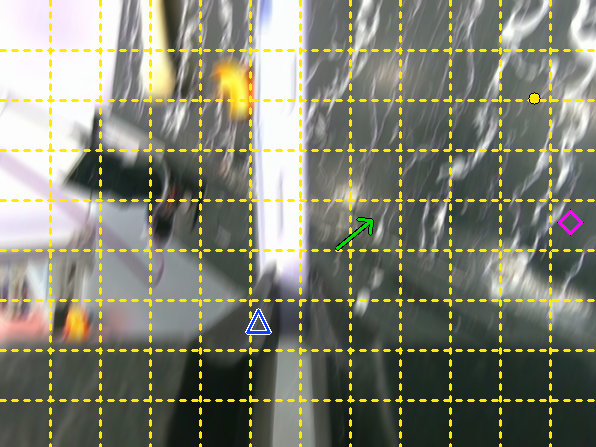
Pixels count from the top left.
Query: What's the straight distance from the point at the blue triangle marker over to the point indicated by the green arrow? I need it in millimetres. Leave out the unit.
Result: 258
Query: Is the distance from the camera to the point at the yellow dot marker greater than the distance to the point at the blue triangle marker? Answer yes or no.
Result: yes
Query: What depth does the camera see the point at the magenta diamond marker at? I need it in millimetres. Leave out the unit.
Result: 236
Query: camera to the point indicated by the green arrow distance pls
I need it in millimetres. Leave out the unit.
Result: 333
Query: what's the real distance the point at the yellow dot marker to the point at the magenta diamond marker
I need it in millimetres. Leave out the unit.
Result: 86
